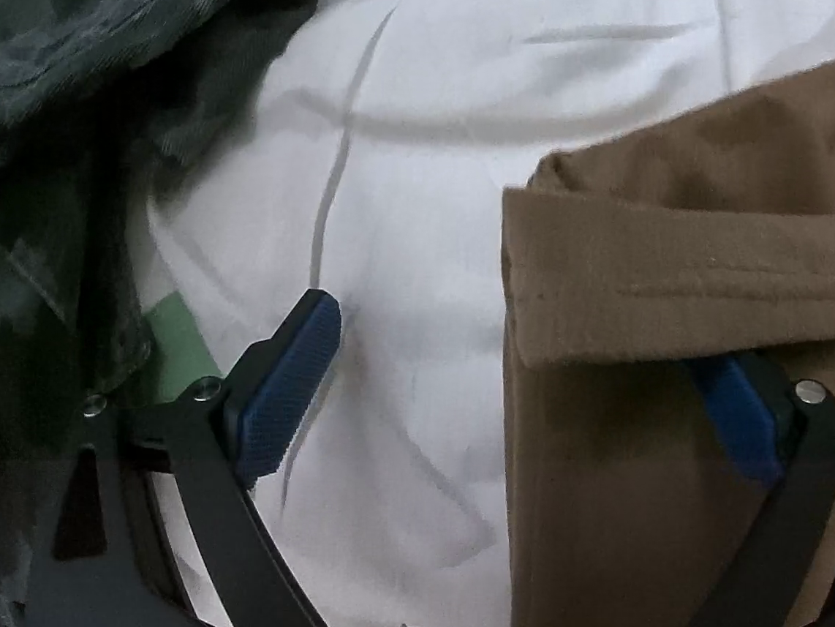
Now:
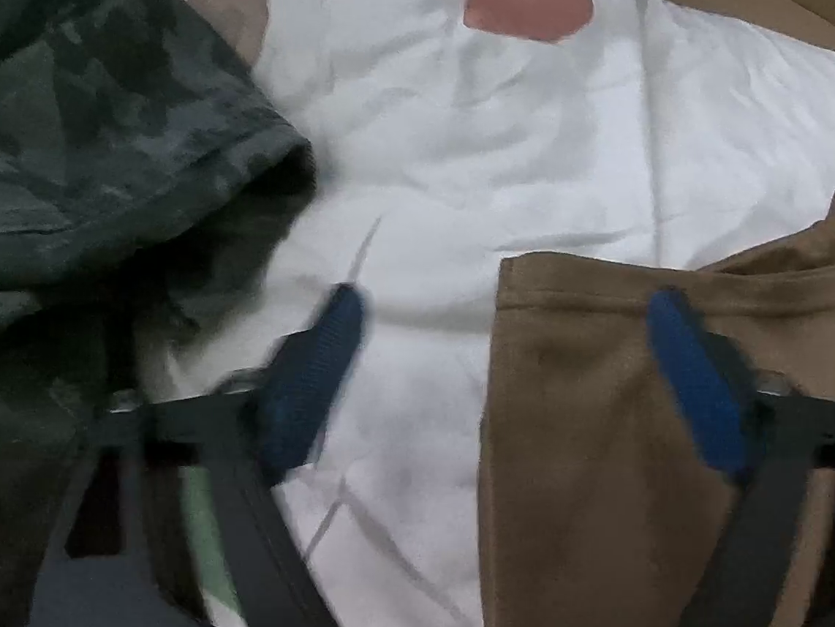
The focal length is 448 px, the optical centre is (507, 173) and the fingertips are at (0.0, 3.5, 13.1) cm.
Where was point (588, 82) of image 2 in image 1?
out of view
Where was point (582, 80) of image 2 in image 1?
out of view
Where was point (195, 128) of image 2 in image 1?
out of view
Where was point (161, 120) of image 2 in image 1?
out of view
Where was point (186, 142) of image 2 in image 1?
out of view
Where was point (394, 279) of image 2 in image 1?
[404, 84]
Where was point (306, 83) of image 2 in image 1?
out of view
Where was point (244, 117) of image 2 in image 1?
out of view
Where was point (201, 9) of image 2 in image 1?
out of view
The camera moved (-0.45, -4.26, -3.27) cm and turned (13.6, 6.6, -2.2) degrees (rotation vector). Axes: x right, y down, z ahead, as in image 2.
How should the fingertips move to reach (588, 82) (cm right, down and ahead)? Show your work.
Same point in image 1: out of view, so can't triangulate
Depth ≈ 23.1 cm
Right of the camera ≈ 4.3 cm
Down from the camera ≈ -4.8 cm
From the fingertips = (right, down, depth) - fingertips = (4.3, -4.8, 23.1) - (0.0, 3.5, 13.1) = (4.3, -8.3, 10.0) cm
If I closed now, would that point be between the fingertips? no
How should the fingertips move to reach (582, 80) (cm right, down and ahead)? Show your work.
Same point in image 1: out of view, so can't triangulate
Depth ≈ 23.0 cm
Right of the camera ≈ 4.0 cm
Down from the camera ≈ -4.8 cm
From the fingertips = (right, down, depth) - fingertips = (4.0, -4.8, 23.0) - (0.0, 3.5, 13.1) = (4.0, -8.3, 9.9) cm
If I closed now, would that point be between the fingertips? no
